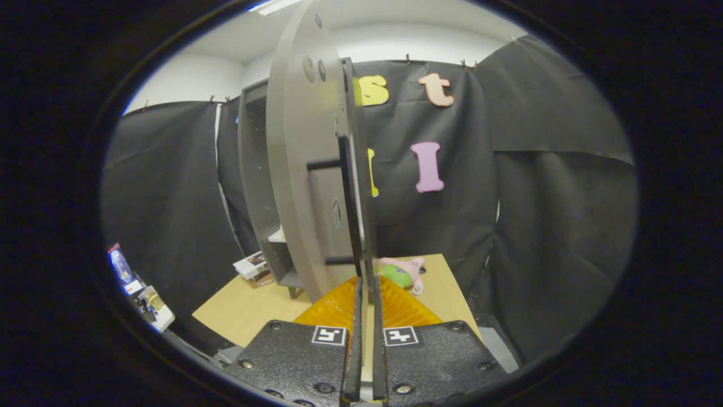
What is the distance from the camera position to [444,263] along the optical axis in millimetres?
401

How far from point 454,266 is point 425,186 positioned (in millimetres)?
300

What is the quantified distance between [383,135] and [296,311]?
494 mm

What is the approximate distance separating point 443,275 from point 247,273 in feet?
1.367

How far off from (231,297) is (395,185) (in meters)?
0.514

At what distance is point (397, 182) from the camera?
466 mm

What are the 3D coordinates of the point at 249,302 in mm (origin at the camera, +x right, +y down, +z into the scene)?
(-244, 219, 283)

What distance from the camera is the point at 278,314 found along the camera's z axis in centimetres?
26.0

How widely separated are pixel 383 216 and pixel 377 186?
95 mm

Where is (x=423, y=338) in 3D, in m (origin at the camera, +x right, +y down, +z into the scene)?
(0.024, 0.061, 0.056)

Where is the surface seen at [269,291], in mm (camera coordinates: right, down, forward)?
(-215, 204, 333)

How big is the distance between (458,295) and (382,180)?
1.153 feet

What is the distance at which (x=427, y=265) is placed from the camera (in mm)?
407

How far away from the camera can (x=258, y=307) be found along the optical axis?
0.272 meters

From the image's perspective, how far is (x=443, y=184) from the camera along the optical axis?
45.7cm

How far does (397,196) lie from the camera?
0.475 meters

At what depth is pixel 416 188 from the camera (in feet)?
1.531

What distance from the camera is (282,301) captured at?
0.300 meters
